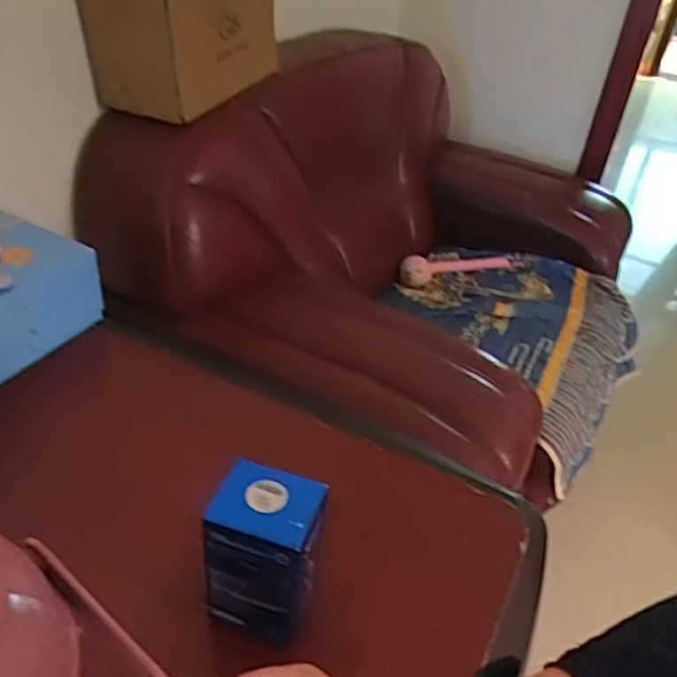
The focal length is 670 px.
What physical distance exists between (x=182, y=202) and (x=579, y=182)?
4.210 ft

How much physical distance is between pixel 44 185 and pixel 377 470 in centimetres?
121.7

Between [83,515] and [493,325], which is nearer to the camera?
[83,515]

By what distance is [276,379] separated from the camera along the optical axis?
113.8 centimetres

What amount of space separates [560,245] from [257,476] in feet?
5.059

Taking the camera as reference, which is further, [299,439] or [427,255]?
[427,255]

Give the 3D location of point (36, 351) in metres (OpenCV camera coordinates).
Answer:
(-0.380, 0.016, 0.839)

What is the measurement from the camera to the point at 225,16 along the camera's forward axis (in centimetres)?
117.2

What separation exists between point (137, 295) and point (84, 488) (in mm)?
509

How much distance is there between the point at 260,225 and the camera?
1.347 m

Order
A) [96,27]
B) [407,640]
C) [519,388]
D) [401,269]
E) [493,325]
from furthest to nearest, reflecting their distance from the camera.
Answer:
[401,269]
[493,325]
[519,388]
[96,27]
[407,640]

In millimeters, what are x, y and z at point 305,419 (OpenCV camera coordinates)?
(-39, 95, 783)

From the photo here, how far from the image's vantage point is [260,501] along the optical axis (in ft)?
1.719

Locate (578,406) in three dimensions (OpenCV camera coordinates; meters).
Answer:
(0.506, 0.143, 1.405)

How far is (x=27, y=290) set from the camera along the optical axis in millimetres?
808

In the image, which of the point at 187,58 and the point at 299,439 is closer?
the point at 299,439

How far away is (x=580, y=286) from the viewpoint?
1694 millimetres

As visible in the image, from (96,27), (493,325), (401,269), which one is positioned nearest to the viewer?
(96,27)

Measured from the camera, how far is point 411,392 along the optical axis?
3.721 feet

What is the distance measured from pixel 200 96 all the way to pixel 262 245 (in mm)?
303

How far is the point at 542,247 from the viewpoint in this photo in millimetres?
1918

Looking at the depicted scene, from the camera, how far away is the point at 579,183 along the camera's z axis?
6.401ft

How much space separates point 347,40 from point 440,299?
0.655 meters
